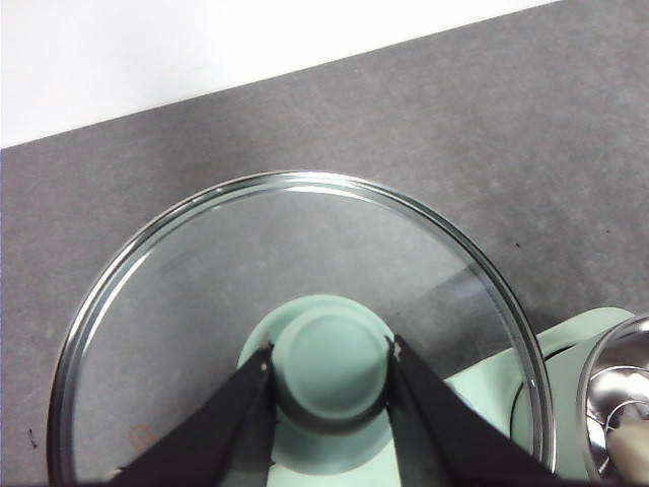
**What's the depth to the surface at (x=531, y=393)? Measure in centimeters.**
About 15.5 centimeters

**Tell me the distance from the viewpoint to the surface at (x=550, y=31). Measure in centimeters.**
About 60.6 centimeters

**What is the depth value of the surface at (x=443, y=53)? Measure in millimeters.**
About 570 millimeters

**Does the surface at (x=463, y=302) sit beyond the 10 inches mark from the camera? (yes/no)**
Yes

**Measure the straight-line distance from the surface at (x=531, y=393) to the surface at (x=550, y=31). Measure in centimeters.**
About 59.9 centimeters

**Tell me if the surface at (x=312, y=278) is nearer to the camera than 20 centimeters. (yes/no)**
No

